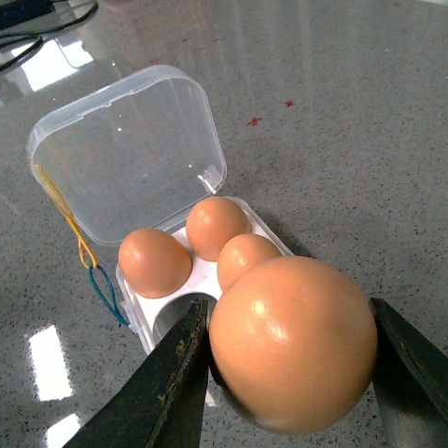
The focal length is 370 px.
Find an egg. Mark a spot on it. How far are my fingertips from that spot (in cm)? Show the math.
Where the fingertips would meet: at (279, 311), depth ≈ 10.0 cm
Egg: at (291, 341), depth ≈ 7.8 cm
Forward = object depth - fingertip depth = 7.8 - 10.0 = -2.2 cm
Right of the fingertips ≈ 0.1 cm
Down from the fingertips ≈ 0.1 cm
Total distance = sqrt(forward^2 + right^2 + down^2) = sqrt((-2.2)^2 + 0.1^2 + 0.1^2) = 2.2 cm
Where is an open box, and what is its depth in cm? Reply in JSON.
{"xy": [138, 322], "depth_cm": 21.5}
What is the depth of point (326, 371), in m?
0.077
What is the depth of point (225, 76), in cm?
49.3
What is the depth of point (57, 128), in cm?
18.0
